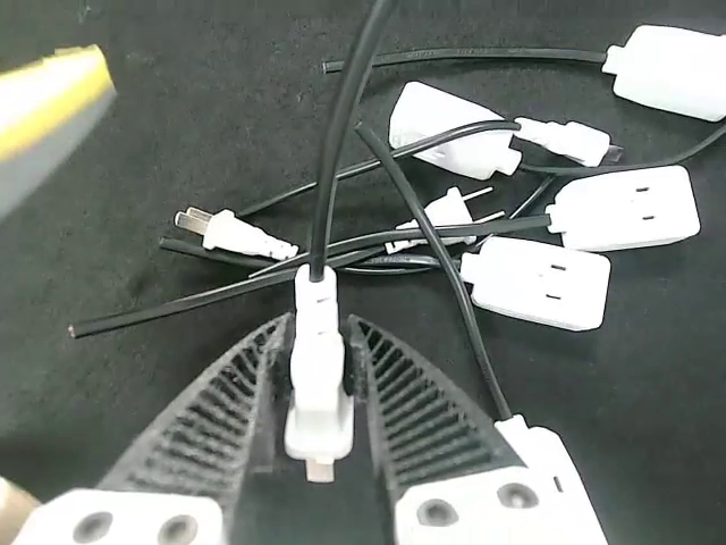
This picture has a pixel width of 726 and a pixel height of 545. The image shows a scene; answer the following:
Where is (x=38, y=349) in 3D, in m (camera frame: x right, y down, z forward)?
(-0.142, 0.038, 0.230)

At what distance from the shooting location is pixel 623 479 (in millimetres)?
201

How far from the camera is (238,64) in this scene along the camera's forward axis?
25.6cm

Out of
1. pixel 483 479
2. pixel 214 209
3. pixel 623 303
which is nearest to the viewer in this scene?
pixel 483 479

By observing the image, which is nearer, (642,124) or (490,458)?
(490,458)

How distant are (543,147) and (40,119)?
202 mm

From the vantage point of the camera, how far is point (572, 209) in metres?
0.21

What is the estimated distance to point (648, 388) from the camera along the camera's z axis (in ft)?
0.68

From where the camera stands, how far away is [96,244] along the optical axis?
23.9 cm

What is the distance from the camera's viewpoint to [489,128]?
0.21m

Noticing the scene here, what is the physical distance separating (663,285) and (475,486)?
0.590ft

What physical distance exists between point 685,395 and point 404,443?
0.17 meters

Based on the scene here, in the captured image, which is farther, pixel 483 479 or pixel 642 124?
pixel 642 124

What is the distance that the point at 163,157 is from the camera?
24.7 centimetres

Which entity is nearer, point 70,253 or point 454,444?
point 454,444

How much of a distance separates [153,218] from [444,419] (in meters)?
0.19

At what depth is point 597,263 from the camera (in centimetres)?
20.3

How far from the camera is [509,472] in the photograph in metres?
0.08

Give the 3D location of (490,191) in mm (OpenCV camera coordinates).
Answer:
(60, -33, 232)

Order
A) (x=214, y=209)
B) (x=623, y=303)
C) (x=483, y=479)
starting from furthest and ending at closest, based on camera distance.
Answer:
1. (x=214, y=209)
2. (x=623, y=303)
3. (x=483, y=479)

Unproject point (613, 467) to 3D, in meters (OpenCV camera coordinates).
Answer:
(0.100, 0.079, 0.203)

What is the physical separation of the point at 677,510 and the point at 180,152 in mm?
259

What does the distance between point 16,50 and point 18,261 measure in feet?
0.38
